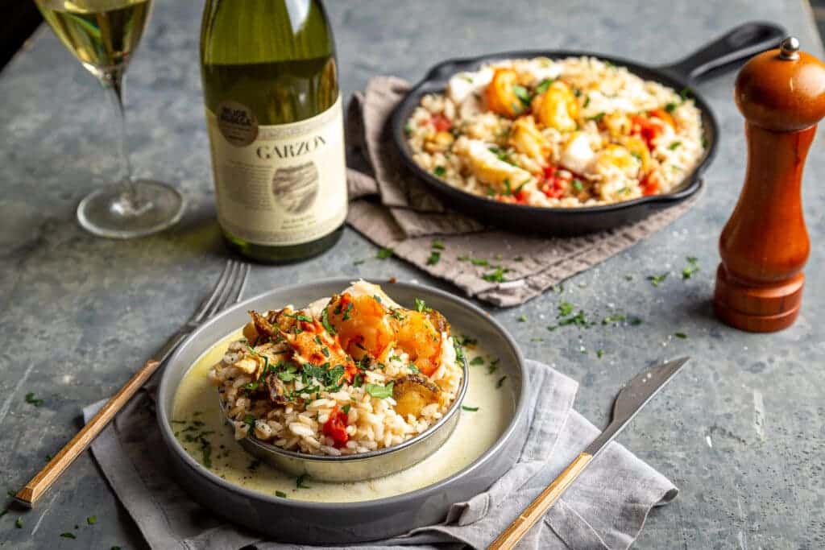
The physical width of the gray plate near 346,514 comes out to 0.210 metres.
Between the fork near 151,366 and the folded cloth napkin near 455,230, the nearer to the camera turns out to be the fork.
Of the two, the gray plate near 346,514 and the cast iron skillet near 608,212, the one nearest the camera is the gray plate.
